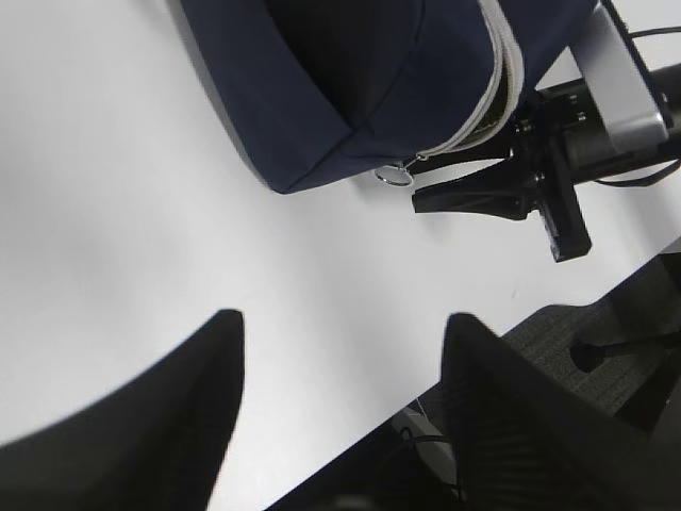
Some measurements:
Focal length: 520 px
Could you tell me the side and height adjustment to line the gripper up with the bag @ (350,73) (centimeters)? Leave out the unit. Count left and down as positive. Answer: [-0.1, -5.6]
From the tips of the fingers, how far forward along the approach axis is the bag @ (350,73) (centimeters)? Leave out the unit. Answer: 15.4
